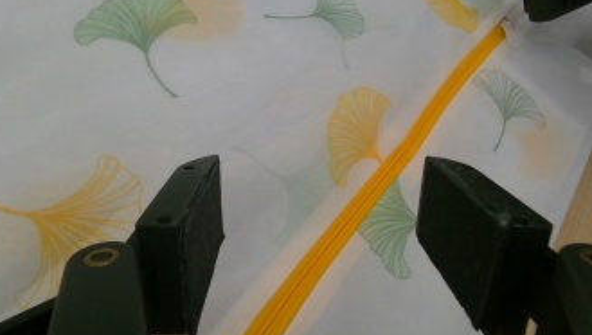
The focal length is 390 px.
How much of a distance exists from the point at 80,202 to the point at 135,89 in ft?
0.18

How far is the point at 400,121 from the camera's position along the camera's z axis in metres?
0.21

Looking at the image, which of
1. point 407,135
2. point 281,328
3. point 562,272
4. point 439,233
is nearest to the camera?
point 562,272

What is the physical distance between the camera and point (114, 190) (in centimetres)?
15.0

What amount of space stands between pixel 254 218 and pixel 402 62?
135 millimetres

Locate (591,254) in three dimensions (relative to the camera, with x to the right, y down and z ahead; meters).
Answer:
(0.052, 0.016, 0.070)

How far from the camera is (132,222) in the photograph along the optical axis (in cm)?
14.7

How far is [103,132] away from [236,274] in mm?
80

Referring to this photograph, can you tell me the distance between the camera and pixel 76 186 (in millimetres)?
146

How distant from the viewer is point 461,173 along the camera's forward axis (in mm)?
94

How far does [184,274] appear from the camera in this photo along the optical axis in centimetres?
7.4

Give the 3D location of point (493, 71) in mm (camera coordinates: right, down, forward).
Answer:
(130, -63, 262)

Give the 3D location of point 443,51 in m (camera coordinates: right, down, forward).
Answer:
(0.093, -0.073, 0.251)

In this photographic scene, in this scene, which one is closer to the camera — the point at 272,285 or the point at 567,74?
the point at 272,285

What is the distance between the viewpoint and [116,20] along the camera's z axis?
18.0 cm

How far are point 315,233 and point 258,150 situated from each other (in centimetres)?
4.5

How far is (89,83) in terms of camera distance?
16.3cm

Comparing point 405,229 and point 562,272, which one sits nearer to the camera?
point 562,272

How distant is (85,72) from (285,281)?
0.12m

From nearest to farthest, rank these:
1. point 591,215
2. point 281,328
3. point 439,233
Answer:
point 439,233 < point 281,328 < point 591,215

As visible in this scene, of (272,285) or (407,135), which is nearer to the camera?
(272,285)

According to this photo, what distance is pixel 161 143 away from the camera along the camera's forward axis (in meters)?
0.16

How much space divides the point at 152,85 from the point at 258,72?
0.05 meters
